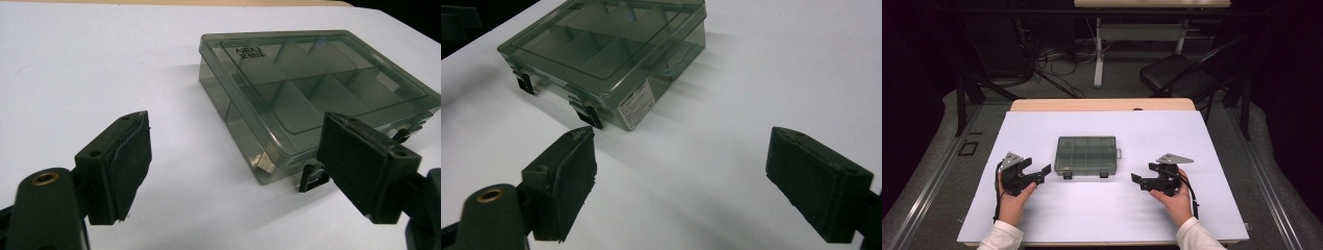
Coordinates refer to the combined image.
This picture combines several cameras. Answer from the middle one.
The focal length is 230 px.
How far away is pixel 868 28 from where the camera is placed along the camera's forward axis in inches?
7.60

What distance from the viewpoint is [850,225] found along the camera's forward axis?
0.213ft

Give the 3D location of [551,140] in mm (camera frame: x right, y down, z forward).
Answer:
(-99, 14, 206)

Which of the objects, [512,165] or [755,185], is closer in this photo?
[755,185]

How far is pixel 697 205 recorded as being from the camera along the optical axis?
138 mm

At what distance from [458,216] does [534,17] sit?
0.381 m

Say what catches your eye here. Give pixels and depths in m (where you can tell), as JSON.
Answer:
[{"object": "white label", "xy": [634, 109], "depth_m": 0.178}, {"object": "box", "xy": [603, 47]}]

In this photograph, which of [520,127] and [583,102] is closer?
[583,102]

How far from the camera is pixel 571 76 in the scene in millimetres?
178

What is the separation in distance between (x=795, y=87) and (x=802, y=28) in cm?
8.1

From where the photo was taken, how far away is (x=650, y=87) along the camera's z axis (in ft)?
0.608

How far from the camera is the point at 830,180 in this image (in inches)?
2.54

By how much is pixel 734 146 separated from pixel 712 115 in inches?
1.30

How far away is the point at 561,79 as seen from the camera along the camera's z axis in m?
0.182

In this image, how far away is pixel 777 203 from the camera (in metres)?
0.128

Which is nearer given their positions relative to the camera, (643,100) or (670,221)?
(670,221)

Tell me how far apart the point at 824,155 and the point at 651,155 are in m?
0.115

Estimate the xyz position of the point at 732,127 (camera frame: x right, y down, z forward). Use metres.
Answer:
(0.053, 0.002, 0.167)
